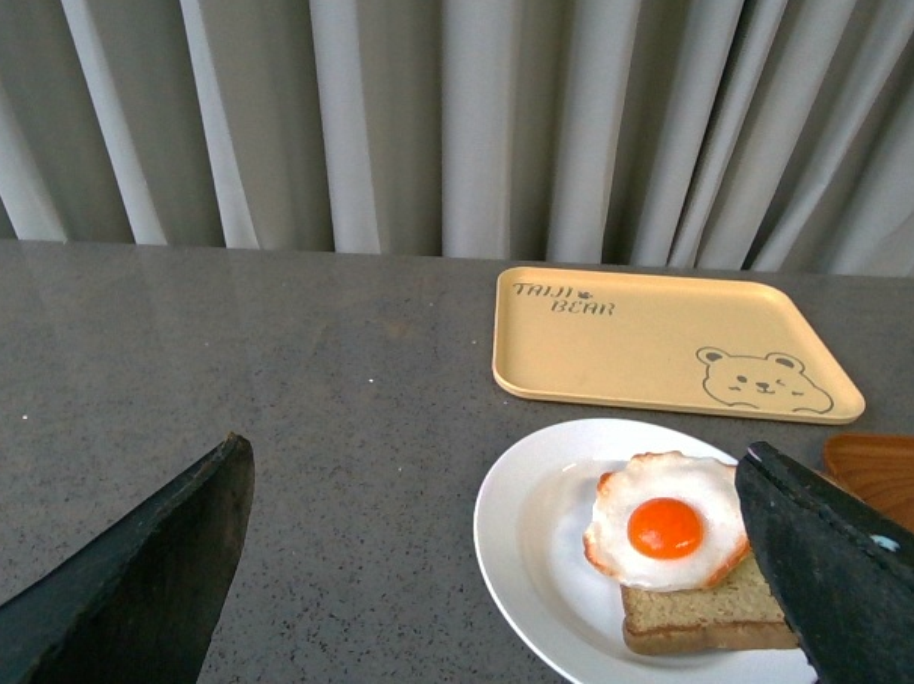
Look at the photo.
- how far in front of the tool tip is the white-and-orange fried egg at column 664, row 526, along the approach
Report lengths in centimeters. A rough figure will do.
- Estimated 16 cm.
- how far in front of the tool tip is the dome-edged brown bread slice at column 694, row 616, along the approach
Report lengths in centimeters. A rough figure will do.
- Estimated 12 cm.
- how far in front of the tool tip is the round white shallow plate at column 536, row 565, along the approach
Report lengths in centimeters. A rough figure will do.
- Estimated 16 cm.
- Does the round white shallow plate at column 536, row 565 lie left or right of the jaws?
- For the round white shallow plate at column 536, row 565, it's right.
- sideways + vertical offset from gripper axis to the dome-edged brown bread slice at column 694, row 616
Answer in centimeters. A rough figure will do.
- Aligning the claw with the dome-edged brown bread slice at column 694, row 616 in the gripper frame takes 12 cm to the right and 21 cm down.
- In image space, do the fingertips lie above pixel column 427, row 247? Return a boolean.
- False.
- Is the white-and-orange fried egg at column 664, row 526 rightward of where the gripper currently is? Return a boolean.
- True
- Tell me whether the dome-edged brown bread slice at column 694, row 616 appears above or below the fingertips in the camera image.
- In the camera image, the dome-edged brown bread slice at column 694, row 616 is below the fingertips.
